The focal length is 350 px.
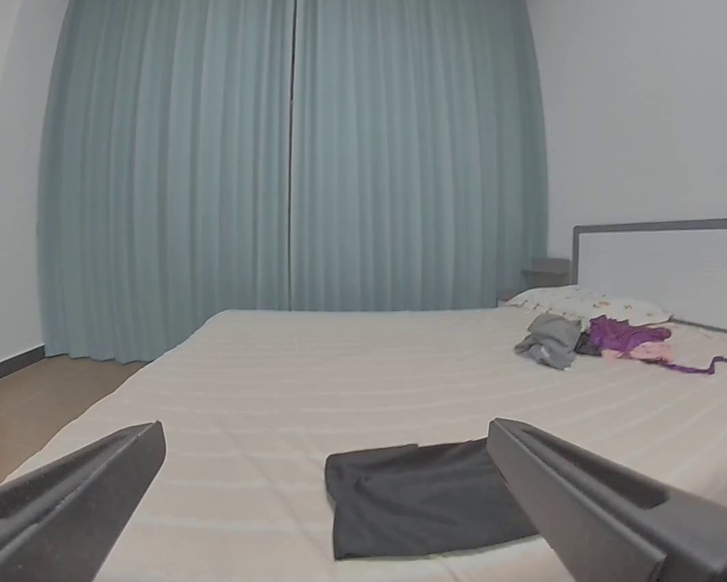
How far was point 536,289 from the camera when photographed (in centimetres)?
180.5

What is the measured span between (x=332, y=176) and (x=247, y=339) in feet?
3.747

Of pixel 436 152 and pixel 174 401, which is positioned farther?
pixel 436 152

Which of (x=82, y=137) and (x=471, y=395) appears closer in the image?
(x=471, y=395)

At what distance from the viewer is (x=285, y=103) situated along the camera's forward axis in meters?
1.834

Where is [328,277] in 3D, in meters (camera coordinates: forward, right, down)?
(2.018, -0.202, -0.075)

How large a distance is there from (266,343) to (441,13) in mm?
2324

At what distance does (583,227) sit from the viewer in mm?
1874

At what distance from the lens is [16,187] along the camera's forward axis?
141.9 cm

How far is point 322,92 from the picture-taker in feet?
6.127

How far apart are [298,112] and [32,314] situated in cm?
206.3

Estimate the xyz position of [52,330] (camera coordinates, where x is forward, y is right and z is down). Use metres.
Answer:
(1.744, -1.946, 0.295)

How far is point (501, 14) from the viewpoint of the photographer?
1997mm

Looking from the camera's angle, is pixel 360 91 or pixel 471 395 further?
pixel 360 91

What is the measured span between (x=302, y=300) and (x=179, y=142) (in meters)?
1.174

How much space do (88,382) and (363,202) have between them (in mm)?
1810

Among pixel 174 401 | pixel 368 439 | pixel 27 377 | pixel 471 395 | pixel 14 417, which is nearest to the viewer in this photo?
pixel 368 439

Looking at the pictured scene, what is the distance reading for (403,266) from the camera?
2092 mm

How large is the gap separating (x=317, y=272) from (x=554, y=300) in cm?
125.4

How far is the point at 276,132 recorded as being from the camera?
184.7cm

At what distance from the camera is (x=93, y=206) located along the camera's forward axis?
1714mm

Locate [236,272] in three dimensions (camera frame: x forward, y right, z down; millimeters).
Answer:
(1911, -711, -96)

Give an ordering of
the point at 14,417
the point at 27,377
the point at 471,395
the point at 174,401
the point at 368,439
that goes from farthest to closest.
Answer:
the point at 27,377, the point at 14,417, the point at 471,395, the point at 174,401, the point at 368,439
